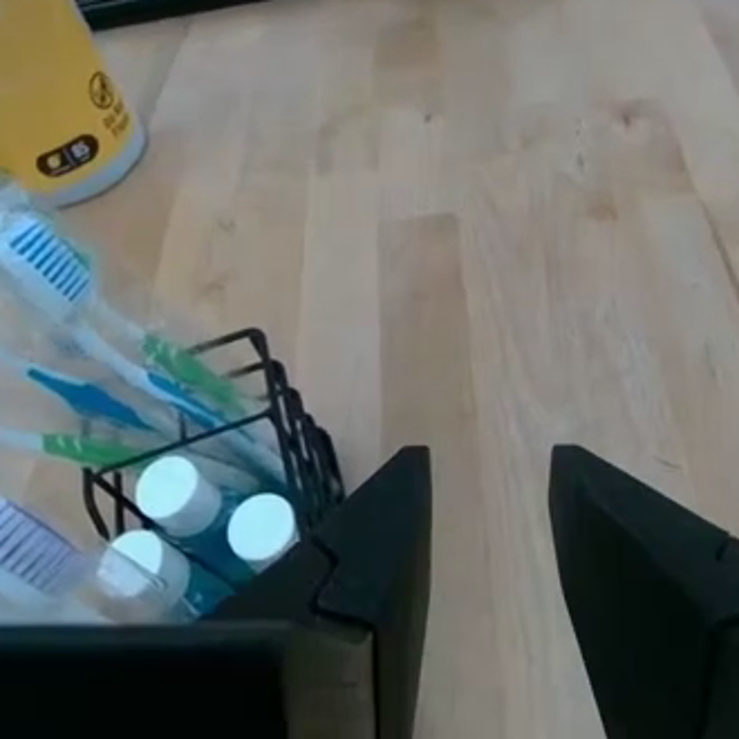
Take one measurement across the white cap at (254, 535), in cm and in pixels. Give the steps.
Actual span ≈ 2.2 cm
Edge pixels: (236, 554), (287, 504)
Apparent span = √((287 - 236)² + (554 - 504)²) = 71 px
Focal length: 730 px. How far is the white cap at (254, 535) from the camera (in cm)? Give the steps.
Distance from the camera = focal length · actual span / apparent span = 730 · 2.2 / 71 = 22.6 cm
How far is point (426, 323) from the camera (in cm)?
39.4
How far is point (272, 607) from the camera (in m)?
0.061
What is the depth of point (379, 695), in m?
0.063
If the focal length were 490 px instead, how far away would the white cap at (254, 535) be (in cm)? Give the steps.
Distance from the camera = focal length · actual span / apparent span = 490 · 2.2 / 71 = 15.2 cm
